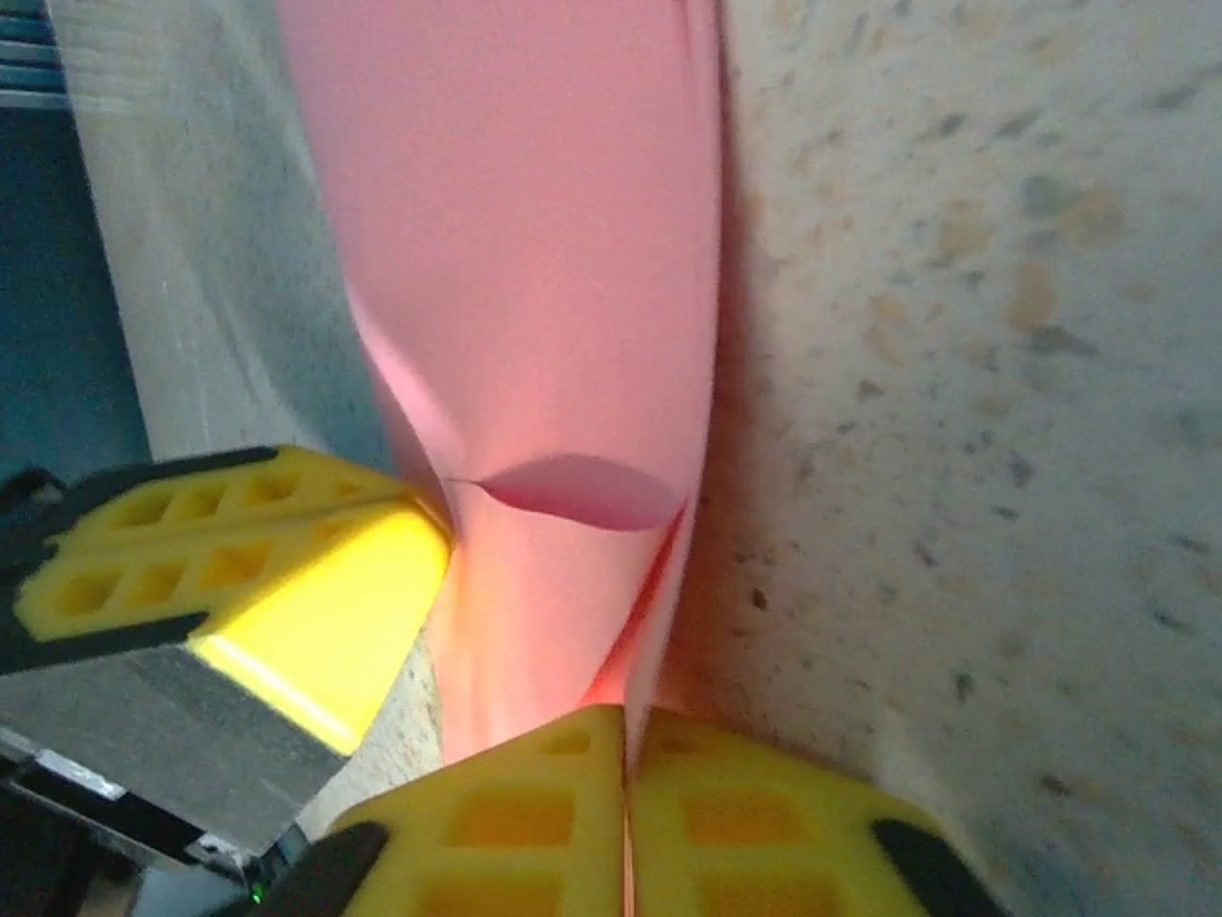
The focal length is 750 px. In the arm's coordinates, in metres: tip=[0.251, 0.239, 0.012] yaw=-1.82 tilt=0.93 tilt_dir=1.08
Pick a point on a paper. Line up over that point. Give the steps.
Paper: pixel (516, 249)
Going straight down, the gripper lands at: (662, 725)
Error right in the picture ≈ -0.025 m
Error up in the picture ≈ 0.060 m
Picture right, in the arm's axes = (cos(yaw), sin(yaw)) = (cos(-1.82), sin(-1.82)) = (-0.247, -0.969)
Picture up, in the arm's axes = (-sin(yaw), cos(yaw)) = (0.969, -0.247)
Move = error right × picture right + error up × picture up = -0.025 × (-0.247, -0.969) + 0.060 × (0.969, -0.247) = (0.064, 0.009) m
Goal = tip + move = (0.251, 0.239) + (0.064, 0.009) = (0.315, 0.248) m
Distance to move = √(0.064² + 0.009²) = 0.065 m
Already lined up (within 0.02 m)? 0.065 ≥ 0.02, so no
